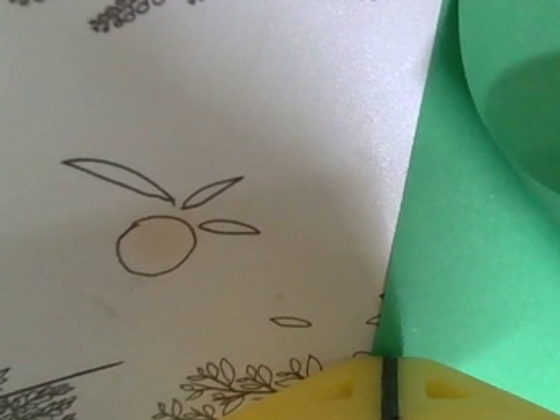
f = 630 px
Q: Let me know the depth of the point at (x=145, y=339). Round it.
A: 3 in
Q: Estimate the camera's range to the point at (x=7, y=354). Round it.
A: 3 in
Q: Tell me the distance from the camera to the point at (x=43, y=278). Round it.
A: 3 in
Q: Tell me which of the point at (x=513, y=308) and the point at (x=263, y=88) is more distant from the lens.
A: the point at (x=513, y=308)
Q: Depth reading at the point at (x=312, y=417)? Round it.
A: 3 in
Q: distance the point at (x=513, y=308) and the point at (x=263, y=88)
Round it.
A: 2 in
